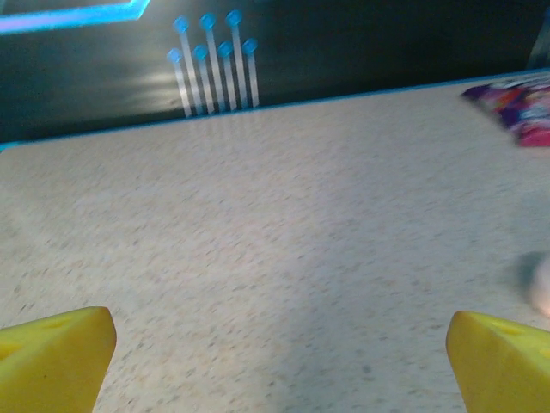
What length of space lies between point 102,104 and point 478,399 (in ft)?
1.877

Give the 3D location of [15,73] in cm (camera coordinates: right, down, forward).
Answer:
(-36.6, -18.6, 46.7)

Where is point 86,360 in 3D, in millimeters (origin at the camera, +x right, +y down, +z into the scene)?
(-46, 38, 81)

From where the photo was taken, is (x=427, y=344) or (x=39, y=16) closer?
(x=427, y=344)

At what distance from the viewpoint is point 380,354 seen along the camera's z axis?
23.0cm

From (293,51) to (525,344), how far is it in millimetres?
519

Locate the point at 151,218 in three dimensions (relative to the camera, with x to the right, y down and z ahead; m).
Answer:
(-0.129, 0.013, 0.351)

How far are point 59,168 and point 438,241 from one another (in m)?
0.461

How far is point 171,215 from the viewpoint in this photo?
0.352 m

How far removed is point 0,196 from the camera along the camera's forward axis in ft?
1.305

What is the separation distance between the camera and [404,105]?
1.665ft

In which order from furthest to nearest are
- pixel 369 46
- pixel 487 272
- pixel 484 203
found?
pixel 369 46
pixel 484 203
pixel 487 272

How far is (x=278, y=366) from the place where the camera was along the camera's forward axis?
22.8 centimetres

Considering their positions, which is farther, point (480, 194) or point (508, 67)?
point (508, 67)

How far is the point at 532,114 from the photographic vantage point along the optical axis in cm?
40.5

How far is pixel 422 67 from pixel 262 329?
52.6 centimetres

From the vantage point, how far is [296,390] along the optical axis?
216mm

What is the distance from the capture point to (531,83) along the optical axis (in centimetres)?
44.3

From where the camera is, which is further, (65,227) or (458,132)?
(458,132)

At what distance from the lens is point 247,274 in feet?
0.947

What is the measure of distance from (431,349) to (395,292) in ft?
0.160

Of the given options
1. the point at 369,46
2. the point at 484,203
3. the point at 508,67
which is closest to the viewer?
the point at 484,203

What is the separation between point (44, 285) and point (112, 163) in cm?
19.2
